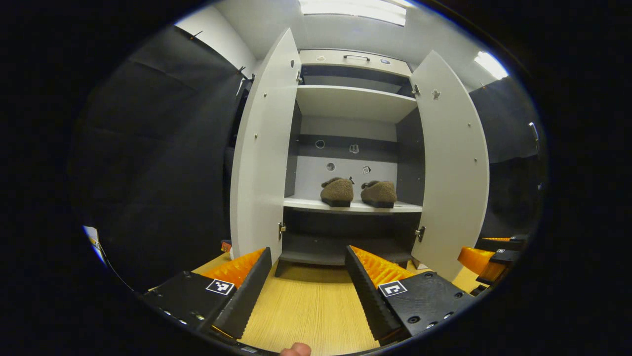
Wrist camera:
measured depth of point (399, 148) - 64 cm
closer to camera (point (245, 147) vs point (446, 134)) - point (245, 147)
closer one (point (353, 266), point (253, 158)) - point (353, 266)
point (232, 88) z distance from camera - 80 cm
lens-to-point (201, 105) distance - 60 cm
